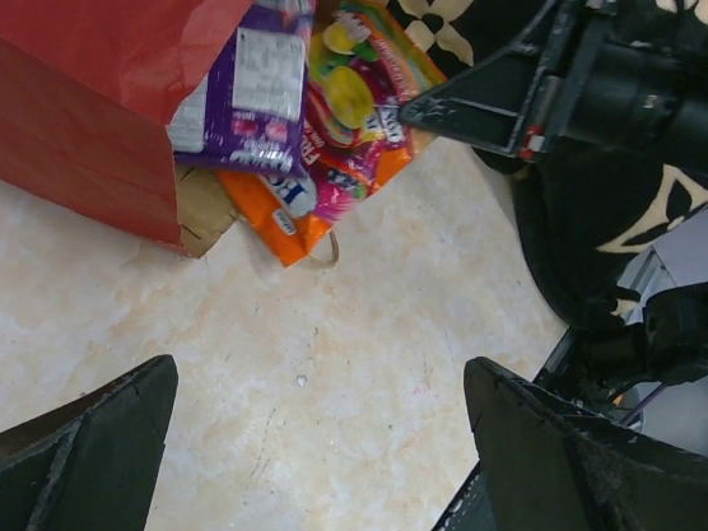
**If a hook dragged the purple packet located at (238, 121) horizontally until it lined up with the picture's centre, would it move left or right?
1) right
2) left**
1)

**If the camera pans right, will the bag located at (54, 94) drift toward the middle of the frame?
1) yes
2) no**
2)

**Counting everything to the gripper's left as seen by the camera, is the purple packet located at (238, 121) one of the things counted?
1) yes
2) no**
1)

